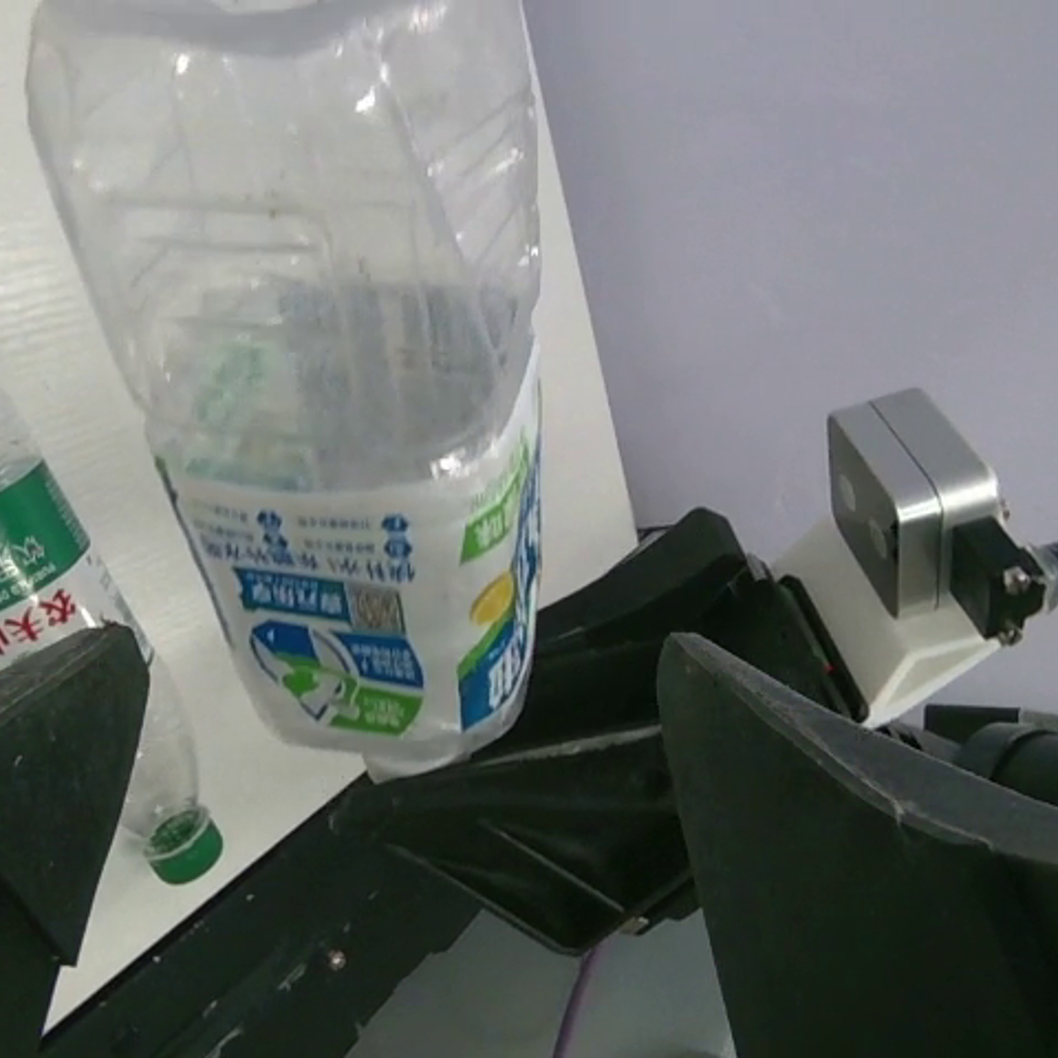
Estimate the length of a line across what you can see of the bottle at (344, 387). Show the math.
Real size ≈ 6.4 cm
Opposite edges: (131, 387), (536, 387)
Size in the image = 536 - 131 = 405 px
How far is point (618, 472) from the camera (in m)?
0.801
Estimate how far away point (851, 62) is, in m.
0.647
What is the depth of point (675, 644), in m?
0.140
